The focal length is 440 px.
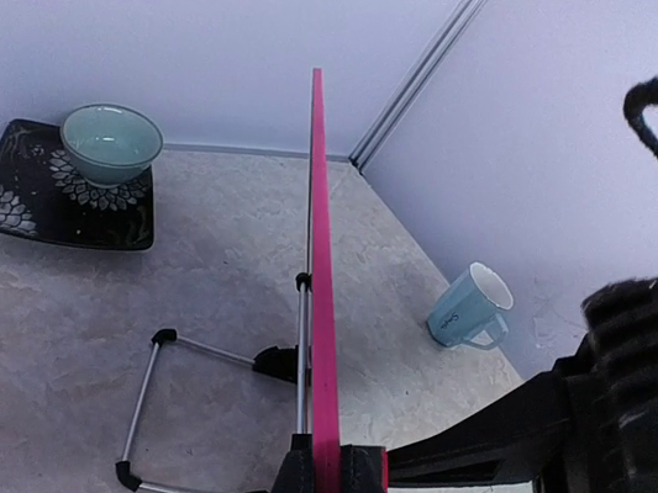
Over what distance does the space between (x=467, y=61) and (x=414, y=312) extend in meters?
0.492

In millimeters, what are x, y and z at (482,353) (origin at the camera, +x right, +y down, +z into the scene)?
(244, 169, 652)

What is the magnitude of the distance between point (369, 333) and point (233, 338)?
18.9 cm

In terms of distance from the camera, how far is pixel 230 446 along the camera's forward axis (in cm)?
34.1

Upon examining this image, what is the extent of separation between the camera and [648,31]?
0.511 metres

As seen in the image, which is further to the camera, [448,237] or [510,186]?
[448,237]

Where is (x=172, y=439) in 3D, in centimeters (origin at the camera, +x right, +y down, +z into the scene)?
(-12.8, 15.8, 31.7)

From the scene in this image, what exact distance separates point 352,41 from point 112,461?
0.676m

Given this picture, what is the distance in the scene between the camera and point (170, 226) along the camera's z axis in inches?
19.21

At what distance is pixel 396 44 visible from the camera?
0.734 meters

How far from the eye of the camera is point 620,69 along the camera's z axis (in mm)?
560

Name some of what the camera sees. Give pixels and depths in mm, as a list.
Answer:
- whiteboard (319,264): 135 mm

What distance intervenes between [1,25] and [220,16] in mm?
280

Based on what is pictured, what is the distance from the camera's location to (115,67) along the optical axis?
0.475 meters

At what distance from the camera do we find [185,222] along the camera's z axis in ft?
1.661

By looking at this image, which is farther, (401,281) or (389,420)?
(401,281)

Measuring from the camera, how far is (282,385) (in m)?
0.416

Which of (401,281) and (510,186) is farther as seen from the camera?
(510,186)
